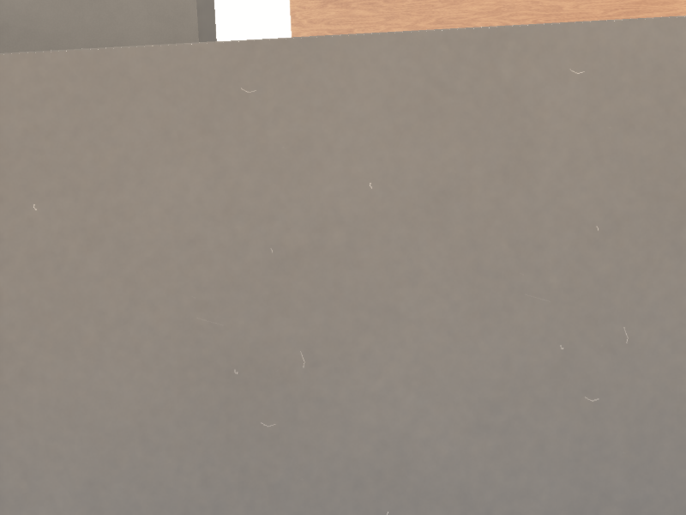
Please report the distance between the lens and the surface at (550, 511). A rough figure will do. 741 millimetres.
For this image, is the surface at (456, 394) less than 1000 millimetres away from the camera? Yes.
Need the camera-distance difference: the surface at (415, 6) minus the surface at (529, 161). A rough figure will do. 4899 millimetres.
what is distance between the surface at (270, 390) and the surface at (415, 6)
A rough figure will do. 4950 millimetres.
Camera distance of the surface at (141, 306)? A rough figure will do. 716 millimetres.
